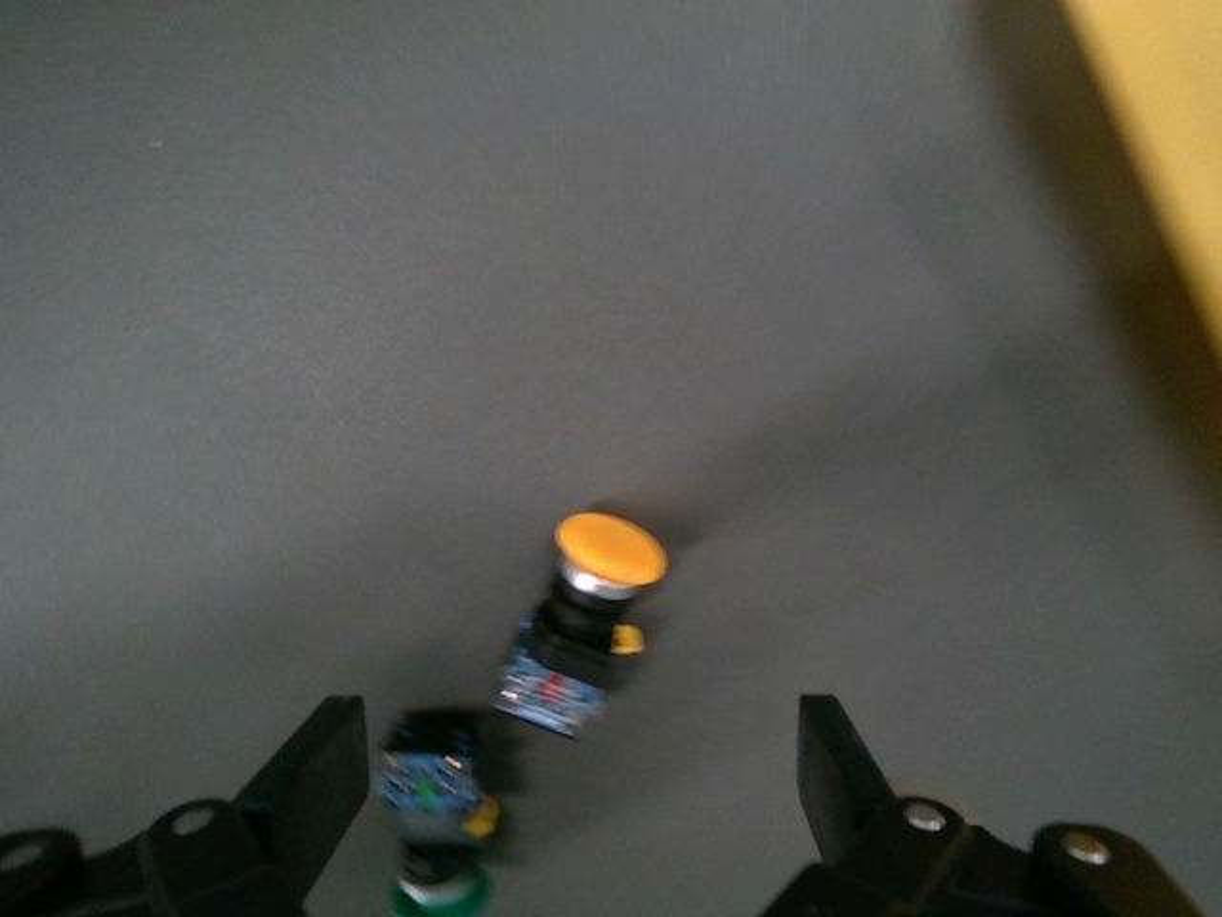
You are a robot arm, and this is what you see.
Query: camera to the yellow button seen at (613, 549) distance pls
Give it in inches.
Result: about 10.0 inches
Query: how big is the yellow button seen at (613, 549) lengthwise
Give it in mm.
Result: about 40 millimetres
